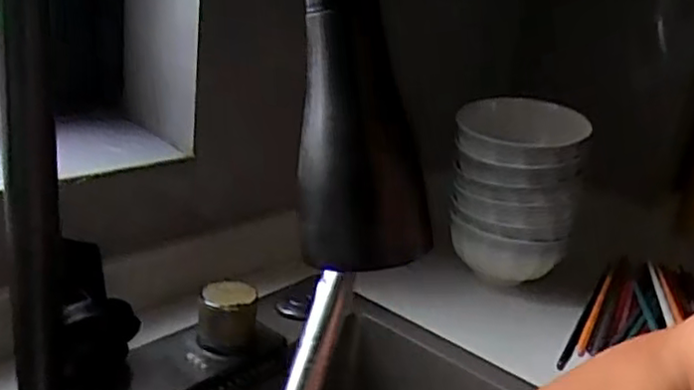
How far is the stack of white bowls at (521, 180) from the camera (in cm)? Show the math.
Opposite edges: (514, 97), (514, 285)
True size: about 19.7 cm
Apparent size = 285 - 97 = 188 px
Focal length: about 670 px
Distance from the camera = focal length * true size / apparent size = 670 * 19.7 / 188 = 70.2 cm
